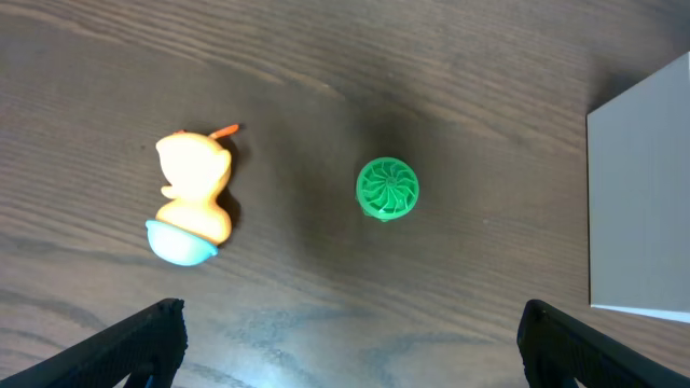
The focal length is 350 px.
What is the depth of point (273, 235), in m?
0.295
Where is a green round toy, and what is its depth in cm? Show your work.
Pixel: (386, 181)
Endpoints: (377, 158), (397, 218)
Span in pixels = sqrt((397 - 377)^2 + (218 - 158)^2) = 63 px
Actual span: about 5.2 cm
Depth = focal length * actual span / span in pixels = 350 * 5.2 / 63 = 28.9 cm
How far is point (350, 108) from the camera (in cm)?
33.0
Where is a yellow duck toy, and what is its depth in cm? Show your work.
Pixel: (190, 226)
Endpoints: (186, 265), (195, 134)
Span in pixels = sqrt((195 - 186)^2 + (265 - 134)^2) = 131 px
Actual span: about 9.9 cm
Depth = focal length * actual span / span in pixels = 350 * 9.9 / 131 = 26.5 cm
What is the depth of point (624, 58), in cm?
37.0
